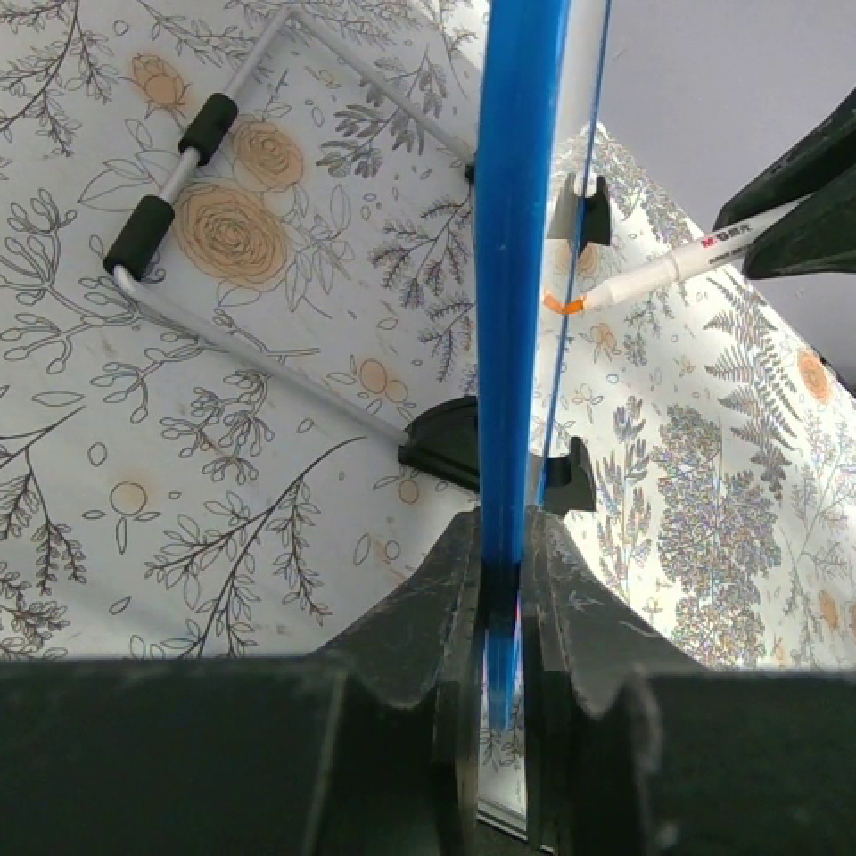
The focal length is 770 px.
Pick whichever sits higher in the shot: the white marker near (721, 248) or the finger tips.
the white marker near (721, 248)
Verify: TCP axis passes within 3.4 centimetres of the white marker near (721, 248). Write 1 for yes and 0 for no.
0
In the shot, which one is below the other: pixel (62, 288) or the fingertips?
the fingertips
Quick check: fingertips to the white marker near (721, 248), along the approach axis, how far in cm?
10.1 centimetres
